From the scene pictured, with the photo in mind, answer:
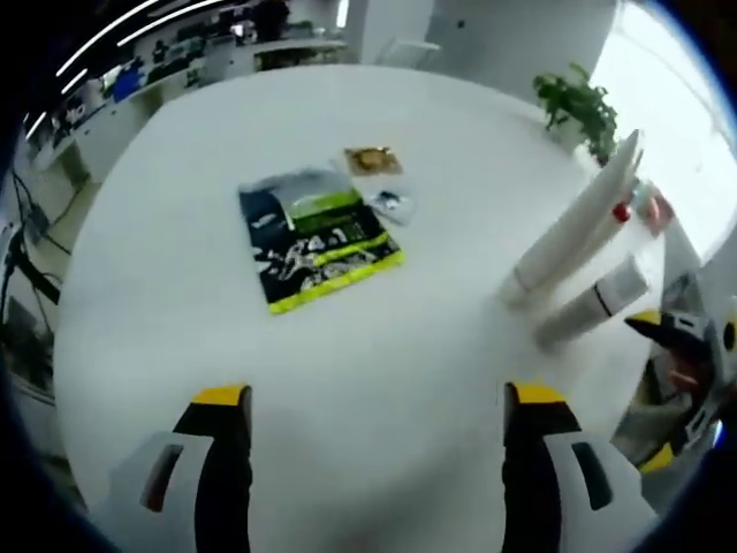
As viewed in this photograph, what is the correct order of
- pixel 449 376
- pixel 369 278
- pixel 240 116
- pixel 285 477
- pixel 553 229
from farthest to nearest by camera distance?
pixel 240 116 > pixel 369 278 > pixel 449 376 > pixel 553 229 > pixel 285 477

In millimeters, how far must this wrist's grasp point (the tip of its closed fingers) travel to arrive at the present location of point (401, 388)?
48

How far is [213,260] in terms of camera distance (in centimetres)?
18.4

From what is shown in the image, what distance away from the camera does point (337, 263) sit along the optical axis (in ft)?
0.653

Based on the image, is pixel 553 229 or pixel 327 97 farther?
pixel 327 97

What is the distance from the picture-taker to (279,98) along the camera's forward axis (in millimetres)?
397

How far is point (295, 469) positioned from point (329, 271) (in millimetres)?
153

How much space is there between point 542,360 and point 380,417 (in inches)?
6.18

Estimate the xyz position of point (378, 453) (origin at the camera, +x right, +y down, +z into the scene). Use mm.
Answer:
(3, 117, 131)

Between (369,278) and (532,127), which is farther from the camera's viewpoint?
(532,127)

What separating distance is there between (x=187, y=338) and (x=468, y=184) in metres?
0.352

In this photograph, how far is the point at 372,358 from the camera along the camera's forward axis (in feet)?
0.542

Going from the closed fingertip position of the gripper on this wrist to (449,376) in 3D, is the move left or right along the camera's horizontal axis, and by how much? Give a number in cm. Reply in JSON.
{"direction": "right", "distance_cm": 5.8}

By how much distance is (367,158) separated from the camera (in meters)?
0.287

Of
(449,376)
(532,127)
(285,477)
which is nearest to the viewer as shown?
(285,477)

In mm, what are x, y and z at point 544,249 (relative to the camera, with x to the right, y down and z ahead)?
(123, -19, 146)

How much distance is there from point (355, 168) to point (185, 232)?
205 millimetres

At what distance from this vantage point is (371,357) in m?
0.165

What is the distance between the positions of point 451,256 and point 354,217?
100 millimetres

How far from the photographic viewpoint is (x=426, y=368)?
0.166 metres

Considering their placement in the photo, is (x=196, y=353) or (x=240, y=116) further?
(x=240, y=116)

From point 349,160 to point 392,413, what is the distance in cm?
27.4

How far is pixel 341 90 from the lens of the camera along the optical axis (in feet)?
1.468

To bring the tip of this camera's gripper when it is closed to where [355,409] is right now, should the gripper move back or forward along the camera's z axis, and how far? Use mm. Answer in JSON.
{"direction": "forward", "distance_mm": 21}

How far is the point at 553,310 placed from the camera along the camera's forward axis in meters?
0.209

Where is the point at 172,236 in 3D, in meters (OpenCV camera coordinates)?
(-0.212, -0.041, 0.190)

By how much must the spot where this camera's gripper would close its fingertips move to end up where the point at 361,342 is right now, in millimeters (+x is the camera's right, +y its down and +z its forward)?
(-7, -3, 46)
